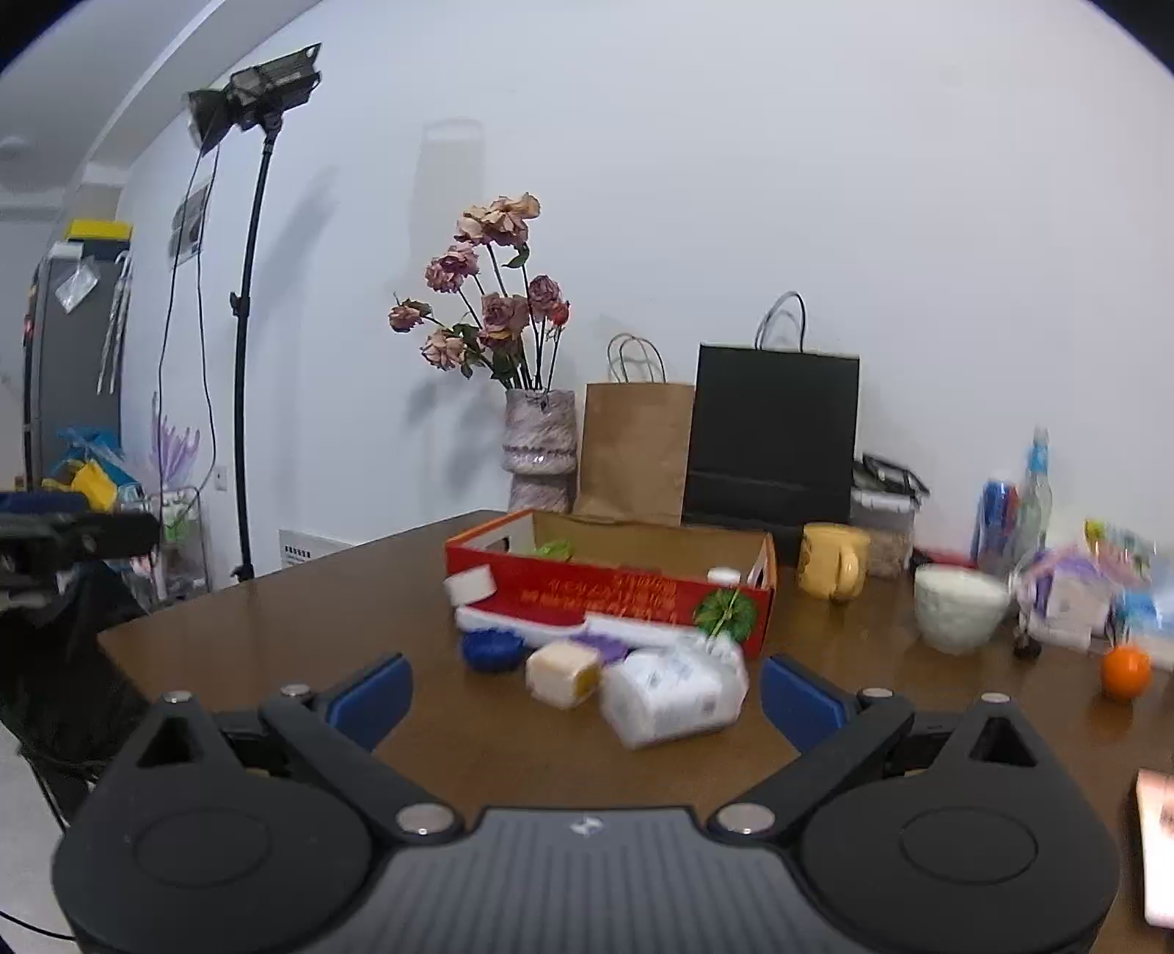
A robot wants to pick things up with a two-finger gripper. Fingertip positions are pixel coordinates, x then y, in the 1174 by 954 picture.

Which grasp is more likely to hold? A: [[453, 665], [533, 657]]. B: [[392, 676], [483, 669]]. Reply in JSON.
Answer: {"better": "A", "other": "finger_hits_object"}

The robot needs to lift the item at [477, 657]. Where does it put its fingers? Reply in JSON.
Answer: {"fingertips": [[451, 653], [538, 663]]}

